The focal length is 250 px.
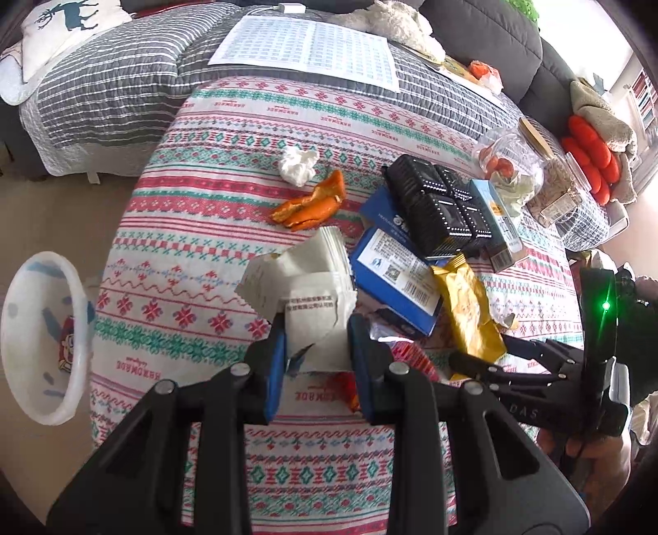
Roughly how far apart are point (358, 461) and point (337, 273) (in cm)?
15.4

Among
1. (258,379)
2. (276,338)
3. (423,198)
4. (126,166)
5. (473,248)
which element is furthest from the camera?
(126,166)

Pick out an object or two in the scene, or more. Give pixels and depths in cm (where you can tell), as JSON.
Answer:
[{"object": "dark grey sofa", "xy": [485, 37]}, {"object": "patterned tablecloth", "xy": [230, 136], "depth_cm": 24.7}, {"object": "counter", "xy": [172, 263], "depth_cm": 18.0}, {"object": "white wrapper", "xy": [302, 294], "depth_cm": 11.0}]

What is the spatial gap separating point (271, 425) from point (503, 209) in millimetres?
342

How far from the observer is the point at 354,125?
30.2 cm

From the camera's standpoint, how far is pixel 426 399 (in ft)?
0.197

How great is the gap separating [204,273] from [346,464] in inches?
7.33

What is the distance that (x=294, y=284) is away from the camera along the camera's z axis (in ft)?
0.371

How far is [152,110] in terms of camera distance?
12.82 inches

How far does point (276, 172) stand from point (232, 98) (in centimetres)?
14.7

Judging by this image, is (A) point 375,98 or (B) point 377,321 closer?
(B) point 377,321

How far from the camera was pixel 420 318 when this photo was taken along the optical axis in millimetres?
187

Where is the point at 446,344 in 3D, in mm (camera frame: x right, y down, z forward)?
(117, 79, 203)

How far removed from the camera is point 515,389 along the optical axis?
0.363ft

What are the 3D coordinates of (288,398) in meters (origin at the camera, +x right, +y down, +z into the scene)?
(-0.022, 0.100, 0.160)

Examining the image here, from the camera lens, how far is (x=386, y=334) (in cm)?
19.5

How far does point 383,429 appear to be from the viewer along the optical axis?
0.534 feet

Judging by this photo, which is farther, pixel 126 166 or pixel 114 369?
pixel 126 166
